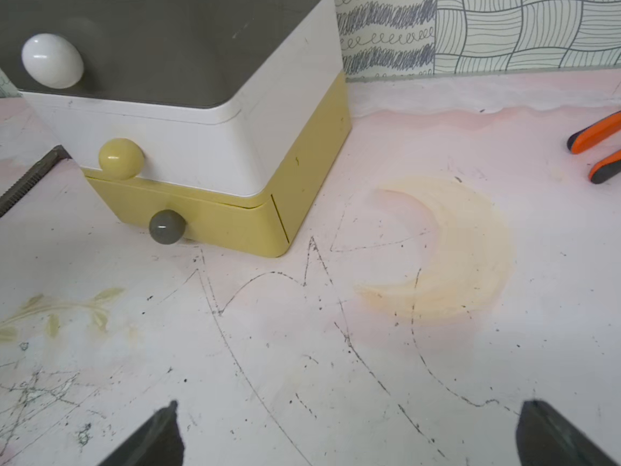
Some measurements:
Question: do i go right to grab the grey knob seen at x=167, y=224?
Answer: No

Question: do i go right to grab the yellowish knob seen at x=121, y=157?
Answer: No

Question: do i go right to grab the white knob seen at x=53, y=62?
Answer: No

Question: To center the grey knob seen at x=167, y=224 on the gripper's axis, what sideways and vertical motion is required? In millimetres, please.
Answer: Move the gripper 155 millimetres left and 55 millimetres down.

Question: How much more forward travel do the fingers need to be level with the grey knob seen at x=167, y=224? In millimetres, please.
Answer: Estimated 208 millimetres.

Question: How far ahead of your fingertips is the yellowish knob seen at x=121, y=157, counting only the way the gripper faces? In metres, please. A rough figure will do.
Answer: 0.19 metres.

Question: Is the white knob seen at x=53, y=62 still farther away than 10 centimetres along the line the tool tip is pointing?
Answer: Yes

